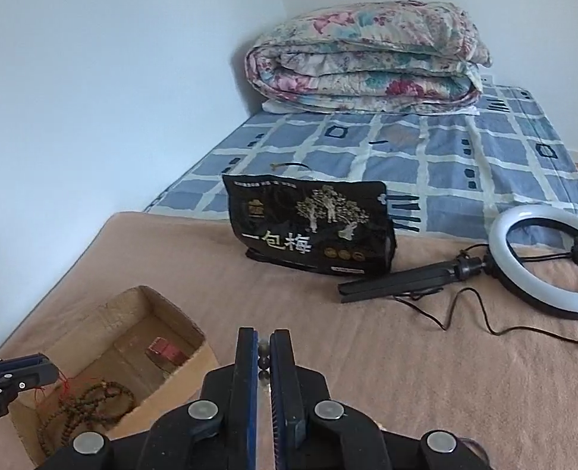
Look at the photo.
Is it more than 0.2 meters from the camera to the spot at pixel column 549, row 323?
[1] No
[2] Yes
2
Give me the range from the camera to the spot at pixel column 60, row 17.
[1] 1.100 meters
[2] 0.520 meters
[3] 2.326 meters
2
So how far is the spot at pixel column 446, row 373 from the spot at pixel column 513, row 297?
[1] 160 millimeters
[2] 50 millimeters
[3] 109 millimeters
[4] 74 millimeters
1
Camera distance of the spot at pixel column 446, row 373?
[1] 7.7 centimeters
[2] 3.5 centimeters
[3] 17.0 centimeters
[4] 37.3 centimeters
4
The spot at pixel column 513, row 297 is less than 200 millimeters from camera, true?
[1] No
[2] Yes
1
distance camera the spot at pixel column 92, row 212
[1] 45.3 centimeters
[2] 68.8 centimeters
2
